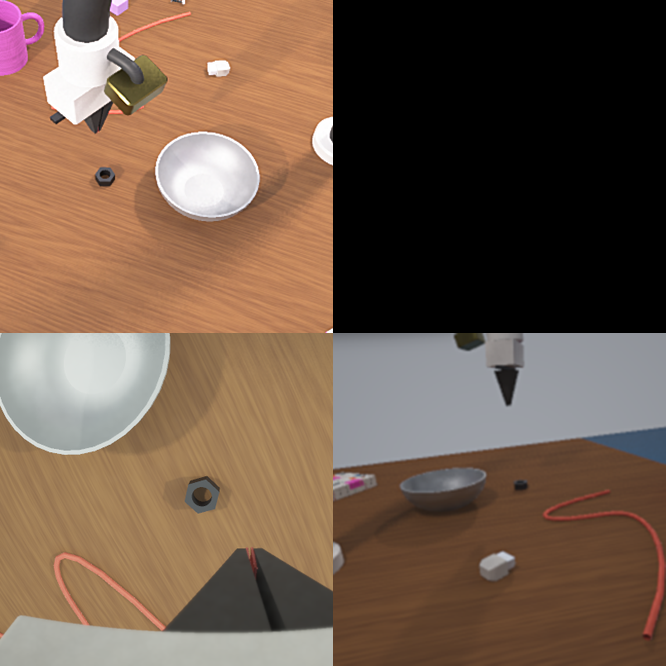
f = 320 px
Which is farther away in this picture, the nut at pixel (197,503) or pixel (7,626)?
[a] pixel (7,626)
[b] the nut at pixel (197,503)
[a] pixel (7,626)
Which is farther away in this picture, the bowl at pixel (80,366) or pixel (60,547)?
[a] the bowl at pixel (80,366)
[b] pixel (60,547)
[b] pixel (60,547)
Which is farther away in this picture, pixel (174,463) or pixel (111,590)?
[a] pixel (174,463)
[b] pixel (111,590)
[b] pixel (111,590)
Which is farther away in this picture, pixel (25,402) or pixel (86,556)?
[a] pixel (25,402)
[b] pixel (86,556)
[b] pixel (86,556)
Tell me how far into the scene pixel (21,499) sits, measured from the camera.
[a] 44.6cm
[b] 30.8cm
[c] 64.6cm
[b] 30.8cm
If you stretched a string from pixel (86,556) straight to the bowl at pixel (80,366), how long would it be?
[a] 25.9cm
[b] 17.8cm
[b] 17.8cm
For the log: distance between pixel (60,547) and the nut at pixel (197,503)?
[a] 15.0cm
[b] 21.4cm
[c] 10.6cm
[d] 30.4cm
[a] 15.0cm
